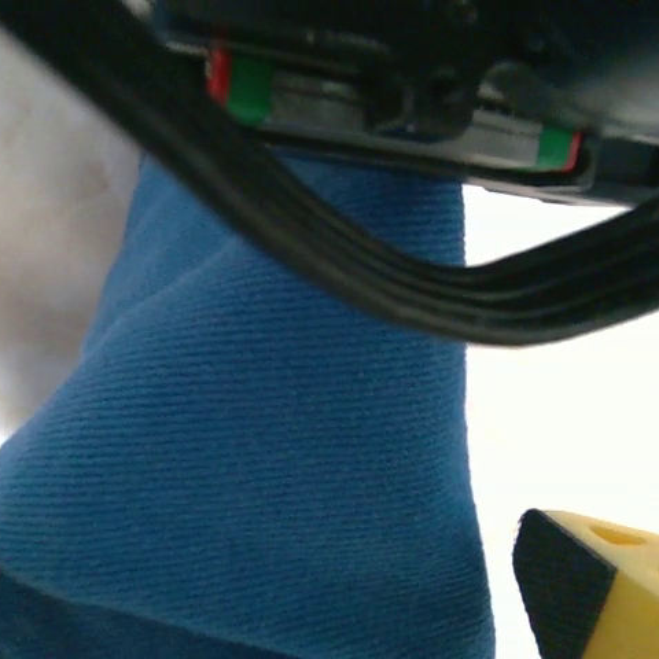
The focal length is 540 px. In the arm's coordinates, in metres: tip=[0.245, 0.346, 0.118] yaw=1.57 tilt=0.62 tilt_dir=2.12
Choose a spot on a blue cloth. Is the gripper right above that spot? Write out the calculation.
Blue cloth: at (240, 483)
Spot straight below the gripper: (257, 539)
Error right in the image ≈ -0.007 m
Error up in the image ≈ 0.014 m
Image right, in the arm's axes = (cos(yaw), sin(yaw)) = (cos(1.57), sin(1.57)) = (0.001, 1.000)
Image up, in the arm's axes = (-sin(yaw), cos(yaw)) = (-1.000, 0.001)
Move = error right * image right + error up * image up = -0.007 * (0.001, 1.000) + 0.014 * (-1.000, 0.001) = (-0.014, -0.007) m
New position = tip + move = (0.245, 0.346) + (-0.014, -0.007) = (0.231, 0.339) m
Length of the move = sqrt((-0.014)^2 + (-0.007)^2) = 0.016 m
Lined up (within 0.02 m)? 0.016 < 0.02, so yes
